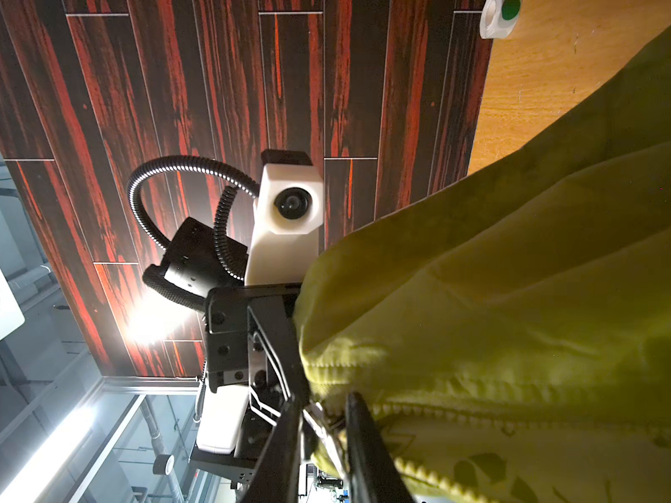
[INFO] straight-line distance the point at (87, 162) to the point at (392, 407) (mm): 747
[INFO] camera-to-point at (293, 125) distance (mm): 553
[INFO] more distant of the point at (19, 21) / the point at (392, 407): point at (19, 21)
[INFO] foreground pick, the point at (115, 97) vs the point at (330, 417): point at (330, 417)
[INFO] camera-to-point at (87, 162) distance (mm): 560
